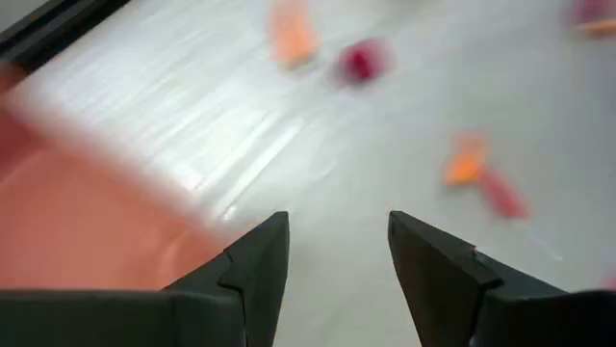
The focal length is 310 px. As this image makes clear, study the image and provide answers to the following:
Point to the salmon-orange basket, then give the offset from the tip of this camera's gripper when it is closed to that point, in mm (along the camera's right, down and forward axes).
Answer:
(78, 217), offset (-171, 9, 105)

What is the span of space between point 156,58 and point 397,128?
211 millimetres

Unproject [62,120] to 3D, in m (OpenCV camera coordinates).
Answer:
(-0.181, -0.041, 0.225)

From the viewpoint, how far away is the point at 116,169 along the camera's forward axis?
0.228m

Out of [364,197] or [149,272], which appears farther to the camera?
[364,197]

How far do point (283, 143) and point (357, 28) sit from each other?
5.26 inches

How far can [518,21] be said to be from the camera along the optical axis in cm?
33.5

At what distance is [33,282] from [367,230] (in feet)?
0.783

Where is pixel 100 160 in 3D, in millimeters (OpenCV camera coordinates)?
(-154, -12, 226)

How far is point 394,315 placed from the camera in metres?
0.254

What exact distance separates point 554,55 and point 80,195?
46.9cm

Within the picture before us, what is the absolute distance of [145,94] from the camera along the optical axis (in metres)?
0.241

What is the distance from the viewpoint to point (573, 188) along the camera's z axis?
31.3cm

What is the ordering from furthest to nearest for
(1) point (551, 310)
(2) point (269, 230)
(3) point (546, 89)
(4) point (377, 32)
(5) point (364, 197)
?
(3) point (546, 89), (4) point (377, 32), (5) point (364, 197), (2) point (269, 230), (1) point (551, 310)

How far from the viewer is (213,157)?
245 mm

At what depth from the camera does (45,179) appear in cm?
21.4

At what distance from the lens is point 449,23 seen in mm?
315
